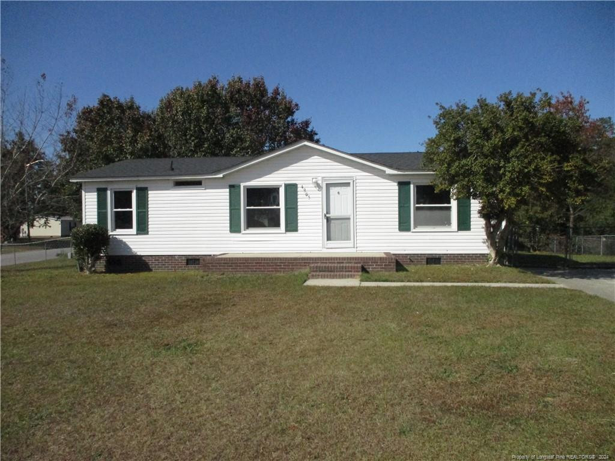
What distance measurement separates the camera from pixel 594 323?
22.5ft

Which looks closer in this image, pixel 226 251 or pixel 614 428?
pixel 614 428

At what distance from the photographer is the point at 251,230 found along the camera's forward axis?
47.5 ft

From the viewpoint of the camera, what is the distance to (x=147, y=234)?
14.8m

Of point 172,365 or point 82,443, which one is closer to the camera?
point 82,443

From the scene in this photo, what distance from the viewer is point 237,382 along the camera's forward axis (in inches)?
189

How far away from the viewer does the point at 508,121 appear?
35.0 feet

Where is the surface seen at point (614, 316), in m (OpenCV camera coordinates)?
(4.49, 1.26, 7.27)

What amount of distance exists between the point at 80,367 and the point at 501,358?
451 centimetres

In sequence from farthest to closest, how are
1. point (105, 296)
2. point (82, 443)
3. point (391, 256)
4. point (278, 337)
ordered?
1. point (391, 256)
2. point (105, 296)
3. point (278, 337)
4. point (82, 443)

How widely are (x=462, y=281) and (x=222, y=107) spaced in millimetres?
21008

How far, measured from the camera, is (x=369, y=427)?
12.5 feet

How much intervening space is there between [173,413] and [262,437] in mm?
897

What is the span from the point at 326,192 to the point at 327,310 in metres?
6.83

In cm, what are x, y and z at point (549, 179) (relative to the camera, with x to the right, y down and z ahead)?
(501, -105, 1030)

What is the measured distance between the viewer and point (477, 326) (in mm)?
6691

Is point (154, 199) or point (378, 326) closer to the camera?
point (378, 326)

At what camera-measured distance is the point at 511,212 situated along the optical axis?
12078 mm

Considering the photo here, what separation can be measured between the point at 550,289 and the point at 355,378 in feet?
21.5

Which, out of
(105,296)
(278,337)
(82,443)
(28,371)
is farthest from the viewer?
(105,296)

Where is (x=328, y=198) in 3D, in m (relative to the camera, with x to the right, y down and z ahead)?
(0.61, -0.91, 14.27)

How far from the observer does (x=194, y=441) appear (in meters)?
3.68

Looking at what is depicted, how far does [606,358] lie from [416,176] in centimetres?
904
